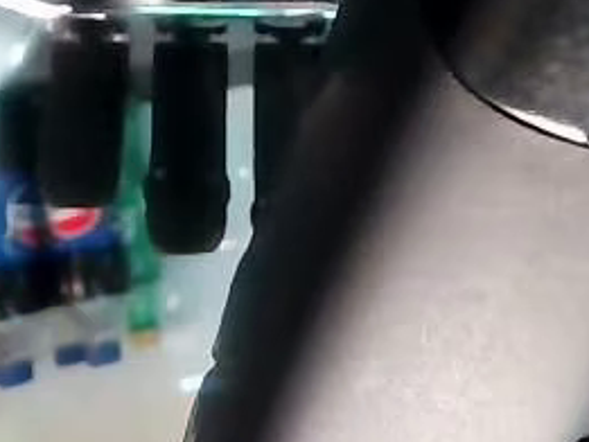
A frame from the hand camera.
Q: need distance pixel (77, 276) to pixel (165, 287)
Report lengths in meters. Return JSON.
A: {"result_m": 0.077}
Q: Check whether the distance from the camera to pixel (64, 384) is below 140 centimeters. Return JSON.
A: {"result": true}
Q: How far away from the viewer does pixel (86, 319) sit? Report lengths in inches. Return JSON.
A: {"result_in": 23.6}
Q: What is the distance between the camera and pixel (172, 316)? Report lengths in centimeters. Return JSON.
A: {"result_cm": 62.9}
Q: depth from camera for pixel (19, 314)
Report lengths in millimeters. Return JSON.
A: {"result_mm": 582}
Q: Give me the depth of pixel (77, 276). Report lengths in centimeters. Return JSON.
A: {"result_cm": 58.2}
